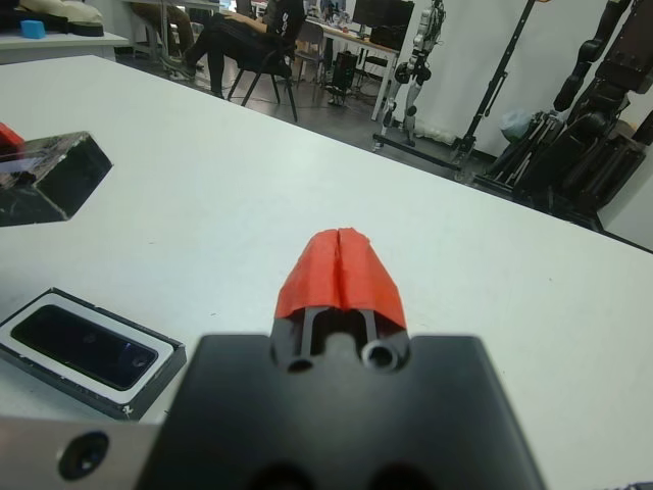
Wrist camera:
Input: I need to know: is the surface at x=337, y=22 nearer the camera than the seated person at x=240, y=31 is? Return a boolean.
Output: False
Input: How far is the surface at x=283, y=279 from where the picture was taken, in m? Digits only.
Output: 0.296
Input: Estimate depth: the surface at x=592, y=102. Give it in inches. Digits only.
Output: 60.5
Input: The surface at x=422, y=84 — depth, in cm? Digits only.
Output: 290.7
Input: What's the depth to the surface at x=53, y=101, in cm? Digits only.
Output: 48.9
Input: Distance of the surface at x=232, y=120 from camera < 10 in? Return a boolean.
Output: False
